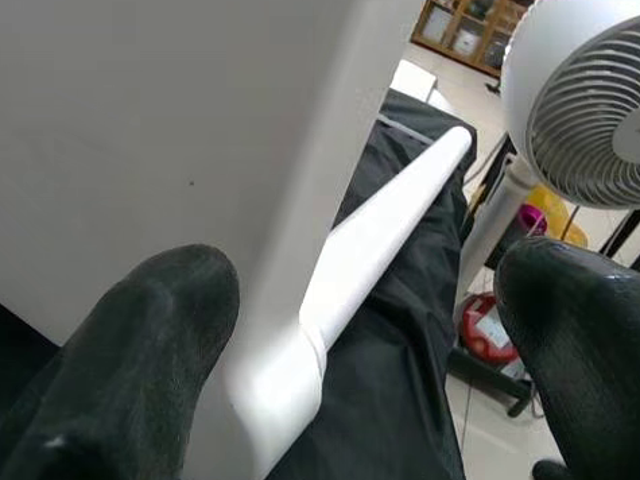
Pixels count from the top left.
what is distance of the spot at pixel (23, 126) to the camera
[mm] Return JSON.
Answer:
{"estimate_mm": 161}
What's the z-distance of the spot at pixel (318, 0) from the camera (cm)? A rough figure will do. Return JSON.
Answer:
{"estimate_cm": 11}
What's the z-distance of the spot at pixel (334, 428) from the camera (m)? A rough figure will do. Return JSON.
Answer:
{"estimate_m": 0.22}
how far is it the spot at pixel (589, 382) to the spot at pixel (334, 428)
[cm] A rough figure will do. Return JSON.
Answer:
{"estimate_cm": 16}
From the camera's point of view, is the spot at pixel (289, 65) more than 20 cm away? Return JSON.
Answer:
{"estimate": false}
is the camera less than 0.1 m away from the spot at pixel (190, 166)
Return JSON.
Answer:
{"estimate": false}
